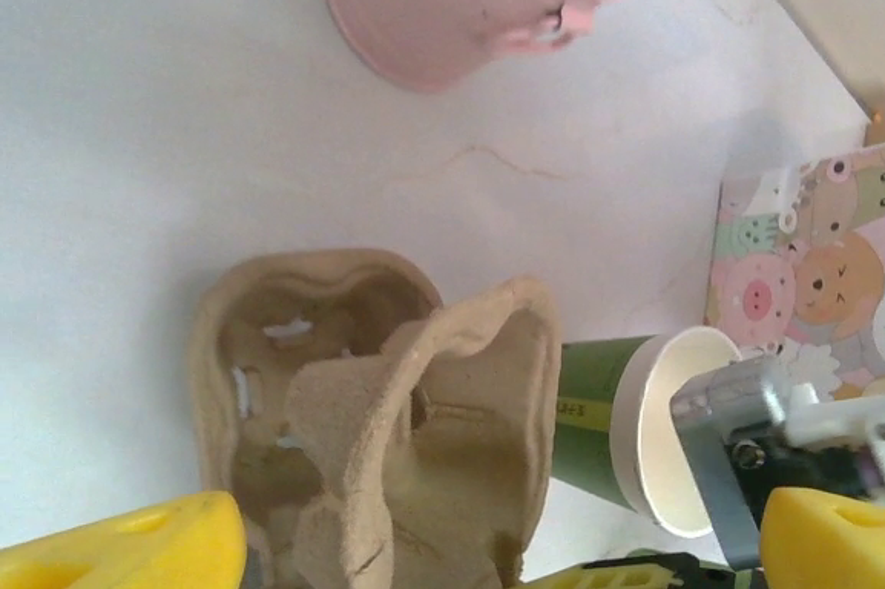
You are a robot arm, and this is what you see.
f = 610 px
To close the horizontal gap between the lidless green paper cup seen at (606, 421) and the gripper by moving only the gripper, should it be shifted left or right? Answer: right
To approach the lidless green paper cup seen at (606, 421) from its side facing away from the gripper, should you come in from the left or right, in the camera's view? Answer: right
